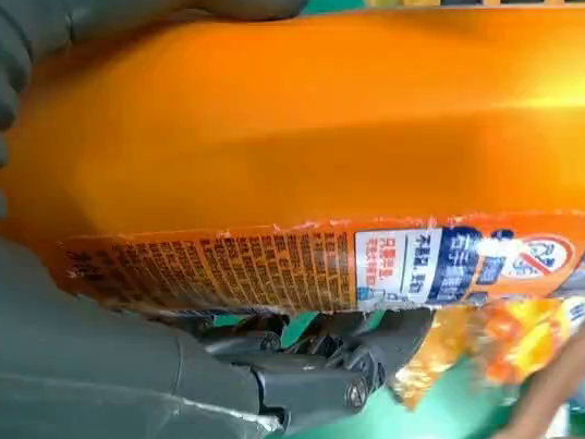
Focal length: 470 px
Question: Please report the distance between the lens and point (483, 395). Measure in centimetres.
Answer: Point (483, 395) appears at a camera distance of 60.6 cm.

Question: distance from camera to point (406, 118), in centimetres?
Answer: Relative to the camera, point (406, 118) sits at a depth of 8.4 cm.

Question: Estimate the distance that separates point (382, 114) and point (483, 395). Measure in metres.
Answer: Going straight from point (382, 114) to point (483, 395) covers 0.628 m.

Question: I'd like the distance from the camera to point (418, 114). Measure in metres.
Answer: In camera coordinates, point (418, 114) has a depth of 0.084 m.

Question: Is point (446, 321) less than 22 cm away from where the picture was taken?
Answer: No.

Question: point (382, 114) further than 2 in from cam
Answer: Yes.

